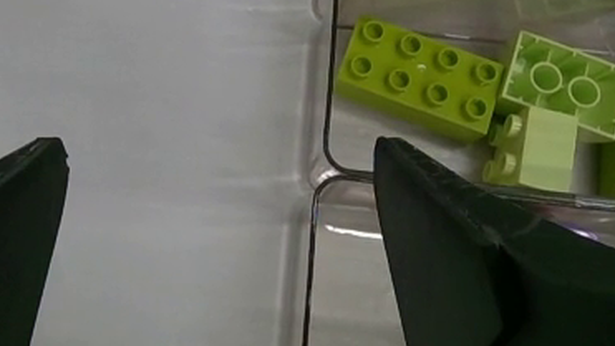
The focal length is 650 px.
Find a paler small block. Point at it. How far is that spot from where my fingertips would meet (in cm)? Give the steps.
Where the fingertips would meet: at (214, 151), depth ≈ 14.9 cm
Paler small block: at (536, 141), depth ≈ 24.1 cm
Forward = object depth − fingertip depth = 24.1 − 14.9 = 9.2 cm
Right of the fingertips ≈ 11.6 cm
Down from the fingertips ≈ 0.7 cm
Total distance = √(forward² + right² + down²) = √(9.2² + 11.6² + 0.7²) = 14.8 cm
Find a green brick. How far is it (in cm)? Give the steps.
Pixel: (406, 75)
Edges: (346, 53), (492, 107)
Size in pixels = √((492 − 346)² + (107 − 53)²) = 156 px
Actual size ≈ 6.1 cm
Depth = focal length × actual size / size in pixels = 650 × 6.1 / 156 = 25.4 cm
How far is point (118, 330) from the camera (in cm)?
25.2
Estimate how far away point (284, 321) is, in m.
0.253
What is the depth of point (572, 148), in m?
0.240
